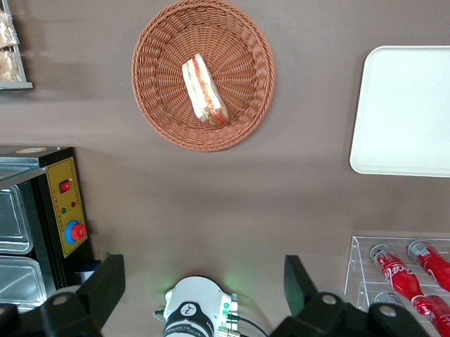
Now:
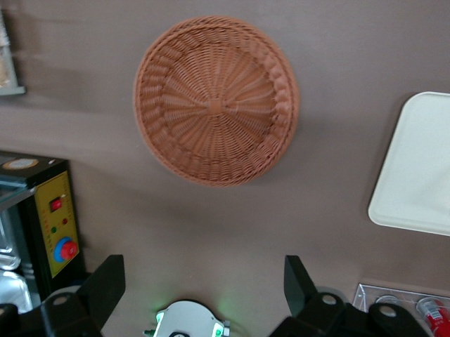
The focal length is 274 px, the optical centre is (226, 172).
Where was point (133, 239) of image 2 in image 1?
[138, 218]
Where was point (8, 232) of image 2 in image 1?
[20, 215]
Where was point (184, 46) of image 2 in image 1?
[172, 29]
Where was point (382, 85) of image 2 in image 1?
[344, 45]
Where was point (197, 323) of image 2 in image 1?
[205, 294]
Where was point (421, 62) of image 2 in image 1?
[373, 22]
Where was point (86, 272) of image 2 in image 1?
[94, 259]
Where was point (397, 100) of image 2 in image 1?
[359, 56]
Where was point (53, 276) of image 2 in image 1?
[65, 257]
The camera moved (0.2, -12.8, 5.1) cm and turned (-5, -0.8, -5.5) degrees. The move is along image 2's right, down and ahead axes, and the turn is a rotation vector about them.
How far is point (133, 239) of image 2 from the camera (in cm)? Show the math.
In image 1: (138, 218)
Lens distortion: small
Without the rotation = (138, 218) rotated by (5, 0.8, 5.5) degrees = (140, 185)
Shift in y = 185 − 239 = -54 px
Pixels from centre = 185 − 172 = 13 px
Depth = (focal length × move down − pixels from centre × move ahead) ÷ shift = (274 × (-12.8) − 13 × 5.1) ÷ (-54) = (-3507.2 − 66.3) ÷ (-54) = -3573.5 ÷ (-54) = 66.2 cm
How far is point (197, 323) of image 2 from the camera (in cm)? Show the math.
In image 1: (205, 294)
Lens distortion: small
Without the rotation = (205, 294) rotated by (5, 0.8, 5.5) degrees = (199, 264)
Shift in y = 264 − 323 = -59 px
Pixels from centre = 264 − 172 = 92 px
Depth = (focal length × move down − pixels from centre × move ahead) ÷ shift = (274 × (-12.8) − 92 × 5.1) ÷ (-59) = (-3507.2 − 469.2) ÷ (-59) = -3976.4 ÷ (-59) = 67.4 cm
